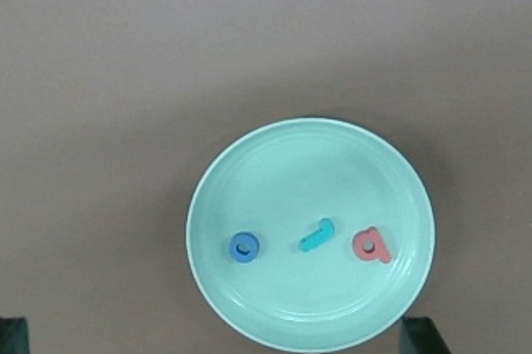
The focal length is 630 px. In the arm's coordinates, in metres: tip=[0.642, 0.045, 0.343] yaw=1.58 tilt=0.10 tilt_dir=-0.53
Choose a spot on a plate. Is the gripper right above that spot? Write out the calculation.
Plate: at (291, 319)
Where the gripper would land: (265, 95)
Error right in the image ~ 0.019 m
Error up in the image ~ -0.188 m
Image right, in the arm's axes = (cos(yaw), sin(yaw)) = (cos(1.58), sin(1.58)) = (-0.009, 1.000)
Image up, in the arm's axes = (-sin(yaw), cos(yaw)) = (-1.000, -0.009)
Move = error right * image right + error up * image up = 0.019 * (-0.009, 1.000) + (-0.188) * (-1.000, -0.009) = (0.188, 0.021) m
Target = tip + move = (0.642, 0.045) + (0.188, 0.021) = (0.830, 0.066) m
Distance to move = sqrt(0.188**2 + 0.021**2) = 0.189 m
Lined up (within 0.02 m)? 0.189 >= 0.02, so no
